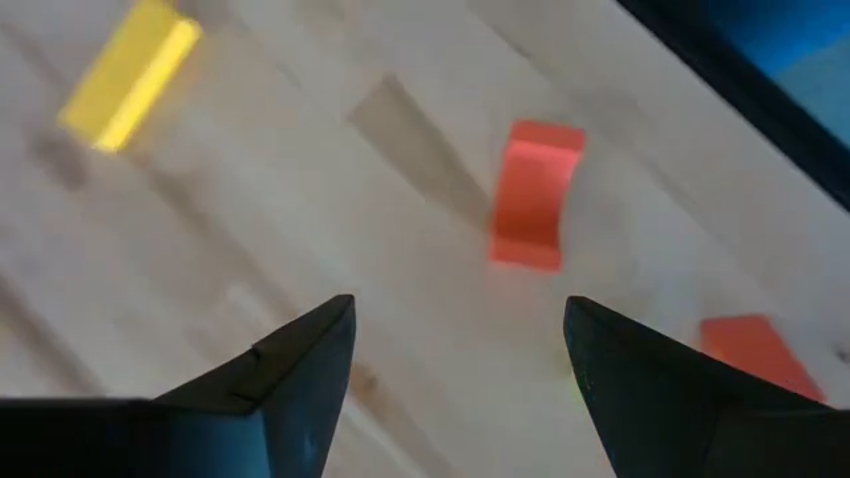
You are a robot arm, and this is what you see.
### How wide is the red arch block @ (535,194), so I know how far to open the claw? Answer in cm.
approx. 3.2 cm

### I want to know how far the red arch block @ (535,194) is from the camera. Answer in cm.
approx. 19.7 cm

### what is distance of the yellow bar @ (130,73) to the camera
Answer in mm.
approx. 205 mm

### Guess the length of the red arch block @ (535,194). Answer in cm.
approx. 6.2 cm

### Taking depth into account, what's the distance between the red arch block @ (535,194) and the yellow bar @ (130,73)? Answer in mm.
approx. 202 mm

